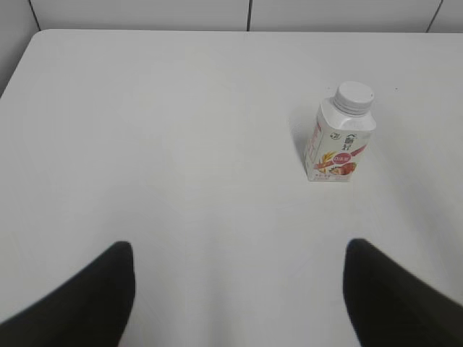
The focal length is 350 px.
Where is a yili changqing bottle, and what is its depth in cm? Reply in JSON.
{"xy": [339, 141], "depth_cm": 40.4}
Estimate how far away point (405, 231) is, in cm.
40.0
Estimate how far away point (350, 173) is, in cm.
44.2
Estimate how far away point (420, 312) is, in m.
0.08
